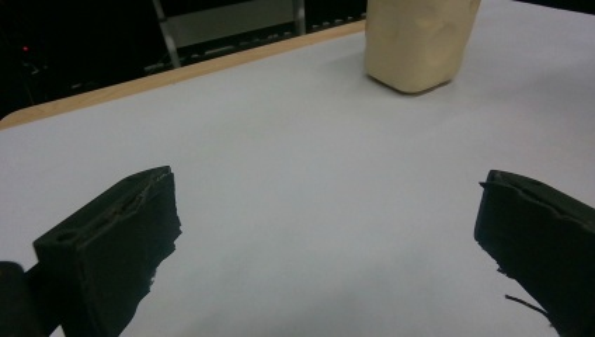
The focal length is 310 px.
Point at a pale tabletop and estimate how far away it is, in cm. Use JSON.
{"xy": [302, 211], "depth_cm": 20.7}
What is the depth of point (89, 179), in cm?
24.5
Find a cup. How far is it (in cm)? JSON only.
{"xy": [417, 42], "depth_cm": 27.4}
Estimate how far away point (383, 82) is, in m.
0.33
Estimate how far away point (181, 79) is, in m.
0.42
